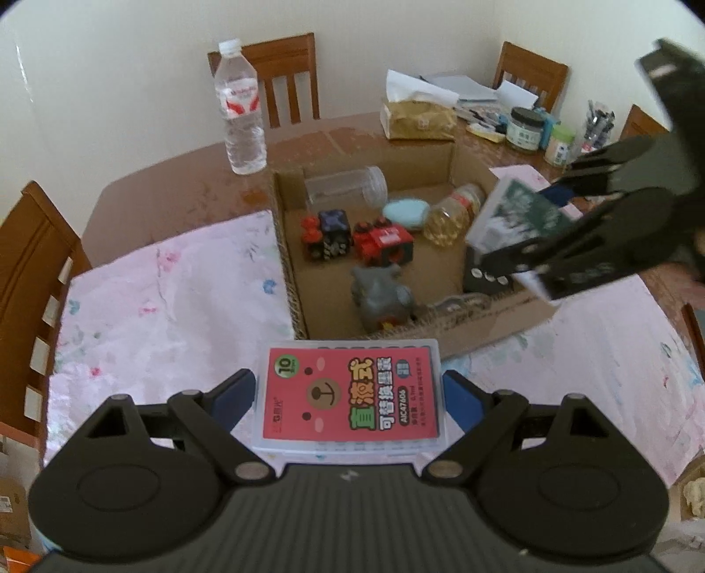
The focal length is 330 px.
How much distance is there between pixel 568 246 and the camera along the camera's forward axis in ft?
0.45

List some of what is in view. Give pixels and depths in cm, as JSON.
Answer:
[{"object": "floral cloth", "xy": [168, 300], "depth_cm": 32.4}, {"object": "red-labelled refill case", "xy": [353, 397], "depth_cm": 13.9}]

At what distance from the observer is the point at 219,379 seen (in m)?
0.27

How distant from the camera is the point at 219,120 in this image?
1.07m

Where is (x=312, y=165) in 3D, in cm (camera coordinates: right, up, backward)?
(-4.2, 15.3, -36.1)

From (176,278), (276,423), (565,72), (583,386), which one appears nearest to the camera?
(276,423)

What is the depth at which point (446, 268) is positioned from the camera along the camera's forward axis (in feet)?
1.07

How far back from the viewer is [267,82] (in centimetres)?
98.2

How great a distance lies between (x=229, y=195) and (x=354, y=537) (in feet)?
1.60

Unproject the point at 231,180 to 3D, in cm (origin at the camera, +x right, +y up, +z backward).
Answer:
(-18.5, 18.4, -47.6)

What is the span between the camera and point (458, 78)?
1157mm

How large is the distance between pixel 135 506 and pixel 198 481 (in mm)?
15

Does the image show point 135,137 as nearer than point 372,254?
No

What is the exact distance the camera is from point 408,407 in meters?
0.14

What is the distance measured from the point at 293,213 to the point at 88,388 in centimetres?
31.6

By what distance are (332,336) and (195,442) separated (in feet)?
0.71

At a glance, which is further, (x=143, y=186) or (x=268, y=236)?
(x=143, y=186)

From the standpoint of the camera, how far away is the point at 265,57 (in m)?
0.91
